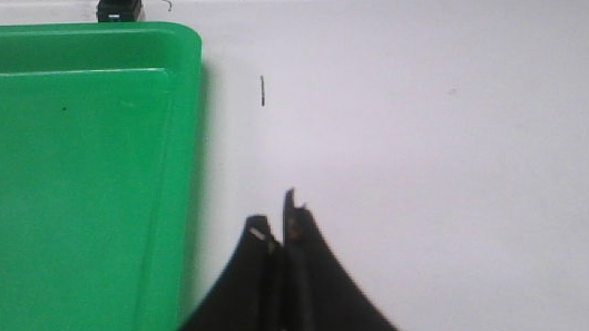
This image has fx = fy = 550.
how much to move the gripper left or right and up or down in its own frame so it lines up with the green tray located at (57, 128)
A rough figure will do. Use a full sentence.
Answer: To line the gripper up with the green tray located at (57, 128) in its own frame, it should move 14 centimetres left and 7 centimetres down.
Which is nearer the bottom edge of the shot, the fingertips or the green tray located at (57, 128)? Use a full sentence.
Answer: The fingertips are nearer the bottom of the shot than the green tray located at (57, 128).
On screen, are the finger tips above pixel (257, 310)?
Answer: Yes.
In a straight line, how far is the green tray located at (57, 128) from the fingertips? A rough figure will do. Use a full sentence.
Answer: From the end effector fingertips to the green tray it is 28 centimetres.
